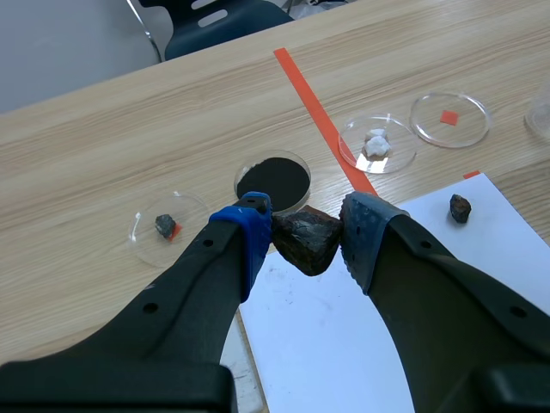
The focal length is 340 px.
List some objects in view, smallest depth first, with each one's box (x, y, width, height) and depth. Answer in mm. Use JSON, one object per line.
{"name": "white paper sheet", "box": [241, 175, 309, 238], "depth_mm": 300}
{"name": "small black rock", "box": [450, 194, 22, 30], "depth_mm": 332}
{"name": "small black rock", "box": [155, 214, 21, 25], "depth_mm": 363}
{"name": "clear petri dish", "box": [129, 192, 81, 76], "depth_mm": 376}
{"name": "orange tape strip", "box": [274, 48, 103, 146], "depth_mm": 386}
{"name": "white rock", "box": [364, 136, 27, 21], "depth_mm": 391}
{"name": "black powder", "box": [236, 157, 74, 55], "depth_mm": 394}
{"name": "white rock", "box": [370, 128, 16, 10], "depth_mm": 404}
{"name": "clear petri dish", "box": [410, 92, 81, 56], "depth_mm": 418}
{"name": "clear petri dish", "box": [339, 114, 79, 60], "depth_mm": 420}
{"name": "dark blue chair", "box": [139, 0, 154, 60], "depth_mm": 1123}

